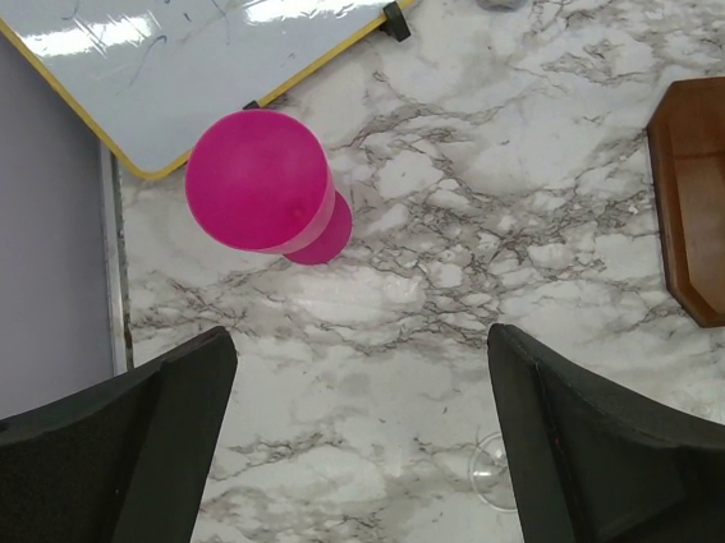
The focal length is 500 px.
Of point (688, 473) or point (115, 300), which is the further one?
point (115, 300)

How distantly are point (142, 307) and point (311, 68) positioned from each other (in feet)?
0.855

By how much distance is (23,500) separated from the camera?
6.4cm

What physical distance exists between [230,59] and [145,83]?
71mm

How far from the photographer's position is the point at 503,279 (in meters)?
0.436

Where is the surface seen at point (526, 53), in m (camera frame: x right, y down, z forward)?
(0.149, -0.199, 0.447)

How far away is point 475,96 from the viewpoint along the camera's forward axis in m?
0.449

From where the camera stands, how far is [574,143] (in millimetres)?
438

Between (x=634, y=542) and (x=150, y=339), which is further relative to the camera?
(x=150, y=339)

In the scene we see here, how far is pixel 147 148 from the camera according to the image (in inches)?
16.88

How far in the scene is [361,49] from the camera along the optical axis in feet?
1.509

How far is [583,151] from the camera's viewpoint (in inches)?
17.20

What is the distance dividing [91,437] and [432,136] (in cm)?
41.3

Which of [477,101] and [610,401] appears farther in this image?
[477,101]

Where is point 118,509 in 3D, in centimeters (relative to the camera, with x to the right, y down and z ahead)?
(-4.1, 4.0, 8.5)

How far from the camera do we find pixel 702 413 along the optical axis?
41.3cm

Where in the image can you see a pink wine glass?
(258, 182)

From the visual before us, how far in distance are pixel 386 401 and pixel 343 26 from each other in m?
0.325
